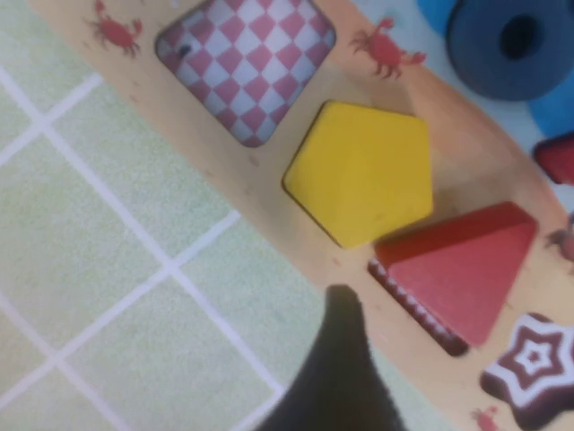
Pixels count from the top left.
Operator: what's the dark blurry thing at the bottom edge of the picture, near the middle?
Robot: probably part of the gripper
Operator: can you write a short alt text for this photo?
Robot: a wooden shape puzzle with colorful blocks and little crab pictures lies on a pale green tiled surface.
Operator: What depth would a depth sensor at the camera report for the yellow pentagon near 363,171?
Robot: Depth: 13.5 cm.
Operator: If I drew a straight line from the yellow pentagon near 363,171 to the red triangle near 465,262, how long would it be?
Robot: Roughly 3.5 cm in a straight line.
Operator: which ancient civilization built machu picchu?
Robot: the inca built machu picchu in the 15th century.
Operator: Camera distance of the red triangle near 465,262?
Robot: 13.7 cm or so.
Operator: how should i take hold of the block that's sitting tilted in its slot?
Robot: grip it gently by its raised sides and lift straight up so it doesn't catch on the edge of the slot.
